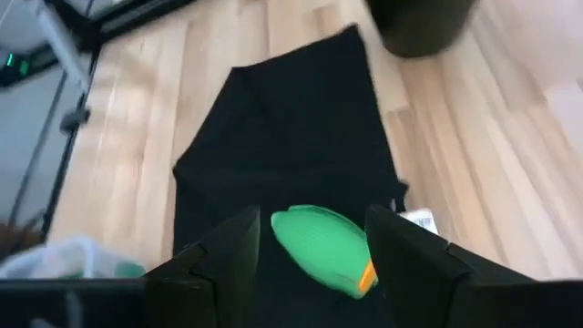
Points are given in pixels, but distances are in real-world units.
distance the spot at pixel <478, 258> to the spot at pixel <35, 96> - 73.6 centimeters
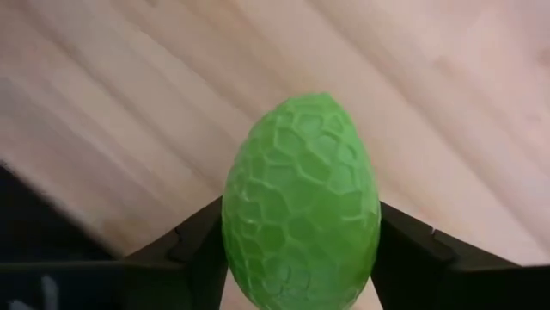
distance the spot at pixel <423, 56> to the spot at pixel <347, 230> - 11.2 centimeters
